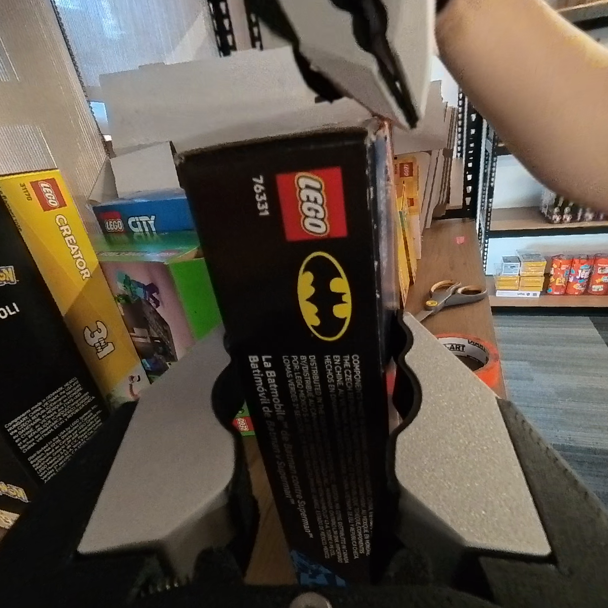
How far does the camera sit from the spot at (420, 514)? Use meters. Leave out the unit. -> 0.062
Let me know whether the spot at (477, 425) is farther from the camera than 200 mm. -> no
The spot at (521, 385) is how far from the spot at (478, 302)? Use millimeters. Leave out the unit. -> 1891
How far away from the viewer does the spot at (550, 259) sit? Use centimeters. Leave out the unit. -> 284.9
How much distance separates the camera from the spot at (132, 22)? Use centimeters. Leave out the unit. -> 77.5
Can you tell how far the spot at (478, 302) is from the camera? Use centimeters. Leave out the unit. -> 57.4
